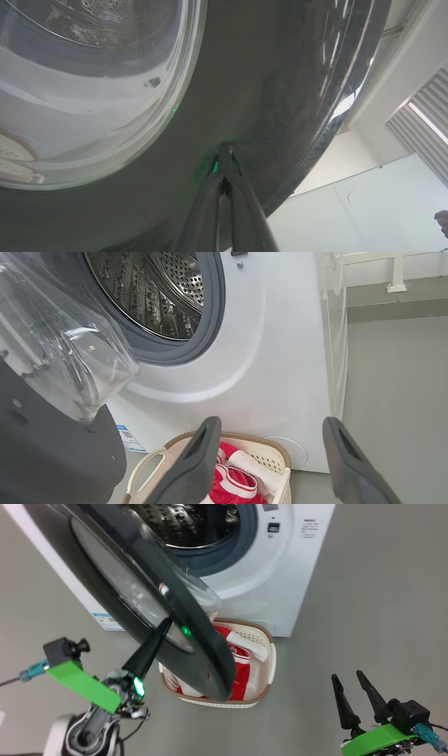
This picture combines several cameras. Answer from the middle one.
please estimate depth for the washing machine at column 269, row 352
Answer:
38.1 cm
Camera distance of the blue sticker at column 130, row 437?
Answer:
73.5 cm
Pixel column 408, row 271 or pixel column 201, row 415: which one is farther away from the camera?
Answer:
Pixel column 408, row 271
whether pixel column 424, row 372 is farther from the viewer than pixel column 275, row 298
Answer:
Yes
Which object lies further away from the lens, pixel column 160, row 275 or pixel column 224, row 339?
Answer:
Pixel column 160, row 275
